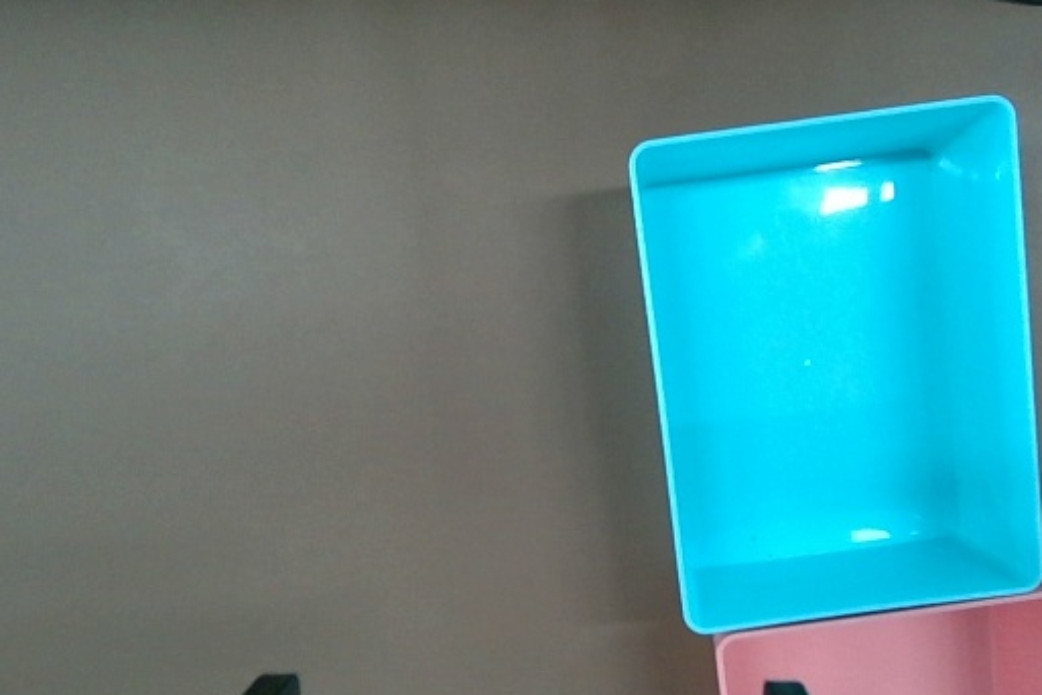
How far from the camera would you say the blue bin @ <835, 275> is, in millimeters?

583 mm

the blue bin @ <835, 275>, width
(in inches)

9.8 in

